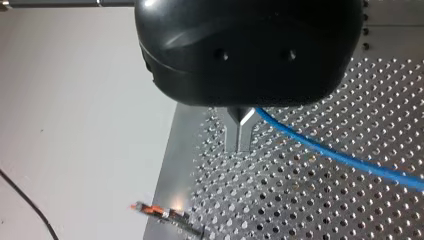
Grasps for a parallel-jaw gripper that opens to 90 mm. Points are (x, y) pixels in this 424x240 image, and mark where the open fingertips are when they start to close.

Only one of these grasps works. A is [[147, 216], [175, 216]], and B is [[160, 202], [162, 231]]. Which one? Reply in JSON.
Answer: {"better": "B", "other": "too_narrow"}

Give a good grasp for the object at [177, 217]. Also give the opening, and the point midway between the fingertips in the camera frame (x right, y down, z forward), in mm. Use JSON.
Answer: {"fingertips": [[158, 233], [163, 199]], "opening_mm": 31, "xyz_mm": [-50, 80, 280]}

